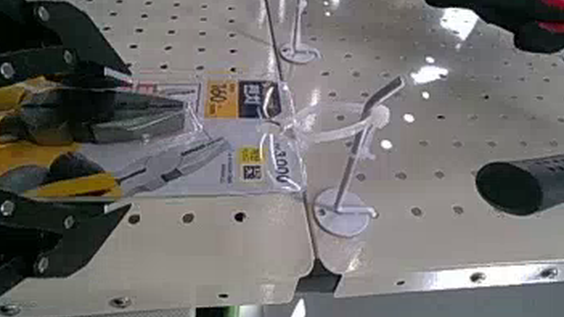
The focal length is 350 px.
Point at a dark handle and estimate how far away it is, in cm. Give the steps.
Pixel: (553, 177)
Edge pixels: (544, 159), (551, 206)
Apparent size = sqrt((551 - 544)**2 + (206 - 159)**2) = 48 px
Actual size ~ 1.6 cm
Distance from the camera = focal length * actual size / apparent size = 350 * 1.6 / 48 = 11.7 cm
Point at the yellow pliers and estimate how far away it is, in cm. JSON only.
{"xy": [77, 121], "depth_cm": 11.8}
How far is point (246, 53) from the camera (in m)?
0.318
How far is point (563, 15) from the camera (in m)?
0.277
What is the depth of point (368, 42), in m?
0.362
